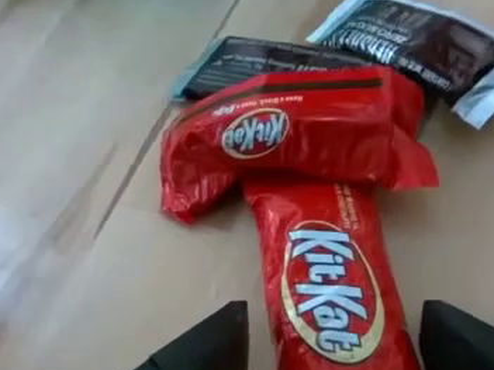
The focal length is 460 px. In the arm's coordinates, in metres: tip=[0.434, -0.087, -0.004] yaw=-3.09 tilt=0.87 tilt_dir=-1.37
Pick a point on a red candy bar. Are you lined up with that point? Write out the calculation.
Red candy bar: pixel (338, 322)
Spot straight below the gripper: (338, 321)
Error right in the image ≈ 0.001 m
Error up in the image ≈ -0.005 m
Image right, in the arm's axes = (cos(yaw), sin(yaw)) = (cos(-3.09), sin(-3.09)) = (-0.999, -0.052)
Image up, in the arm's axes = (-sin(yaw), cos(yaw)) = (0.052, -0.999)
Move = error right × image right + error up × image up = 0.001 × (-0.999, -0.052) + (-0.005) × (0.052, -0.999) = (-0.001, 0.005) m
Goal = tip + move = (0.434, -0.087) + (-0.001, 0.005) = (0.433, -0.082) m
Length of the move = √((-0.001)² + 0.005²) = 0.005 m
Lined up (within 0.02 m)? 0.005 < 0.02, so yes
